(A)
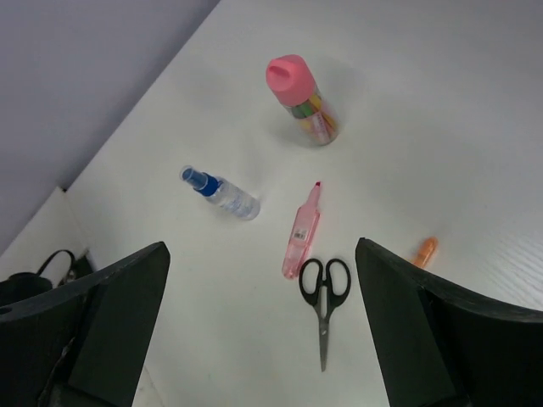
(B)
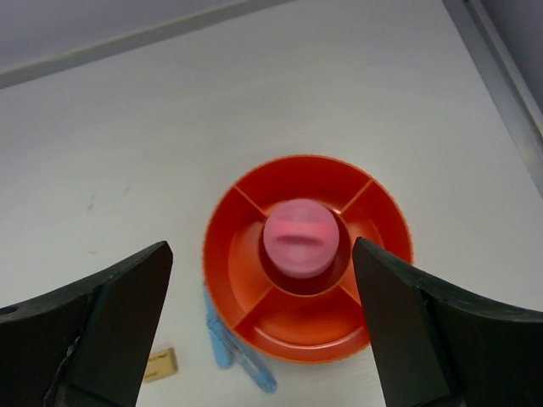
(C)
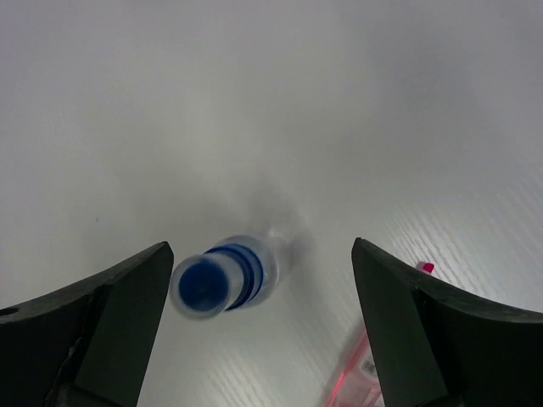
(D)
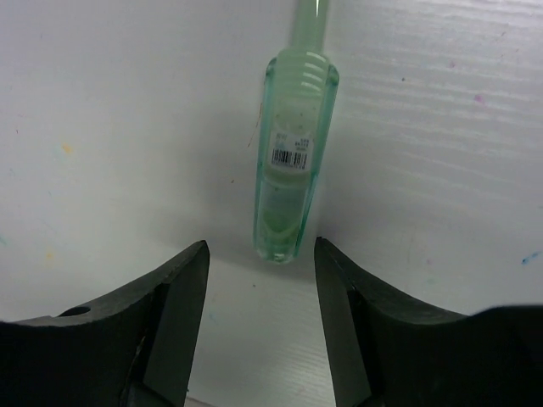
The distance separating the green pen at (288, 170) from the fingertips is 1.6 in.
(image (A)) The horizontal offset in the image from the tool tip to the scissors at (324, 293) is 2.4 in right.
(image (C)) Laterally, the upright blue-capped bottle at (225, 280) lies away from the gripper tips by 0.3 in left.
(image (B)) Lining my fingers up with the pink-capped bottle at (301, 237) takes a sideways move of 0.8 in right.
